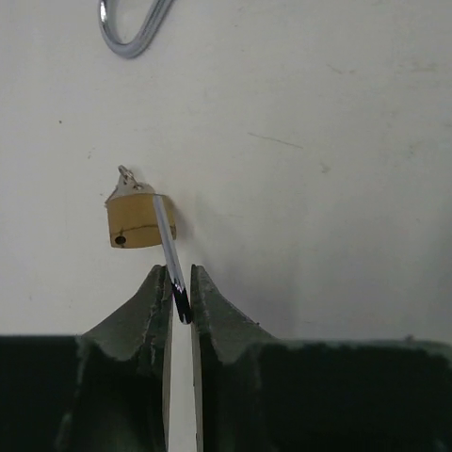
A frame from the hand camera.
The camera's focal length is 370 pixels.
the small brass padlock lateral side: left
fingertip distance (the hook) (centimetres): 11.9
the small brass padlock distance along gripper axis (centimetres): 3.2
